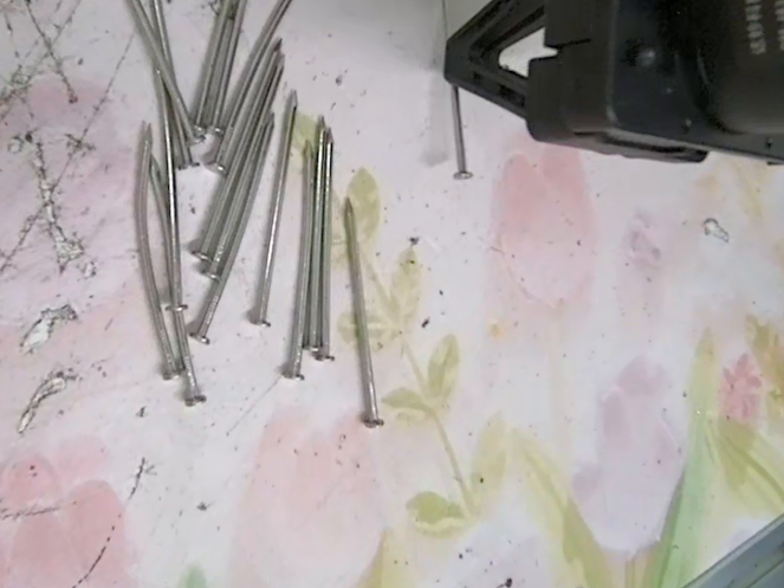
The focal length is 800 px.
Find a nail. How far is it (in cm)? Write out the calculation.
Pixel: (374, 417)
Endpoints: (342, 202), (373, 426)
Apparent size = sqrt((373 - 342)^2 + (426 - 202)^2) = 226 px
Actual size: about 7.5 cm
Distance = focal length * actual size / apparent size = 800 * 7.5 / 226 = 26.5 cm
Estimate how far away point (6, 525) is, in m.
0.229
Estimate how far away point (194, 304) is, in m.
0.256
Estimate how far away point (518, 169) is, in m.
0.317
